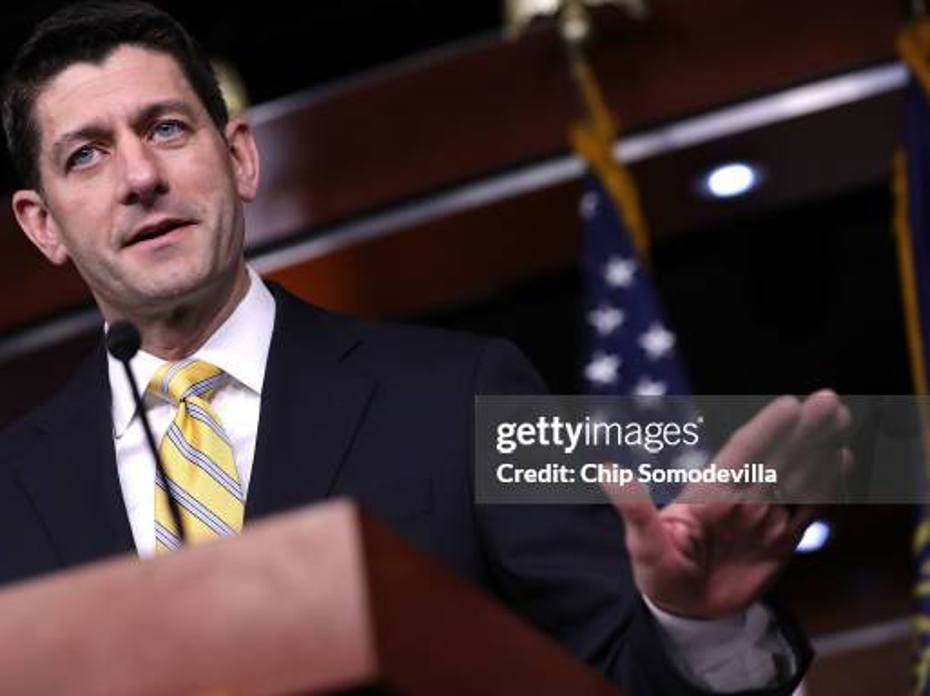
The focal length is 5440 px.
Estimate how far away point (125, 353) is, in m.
3.60
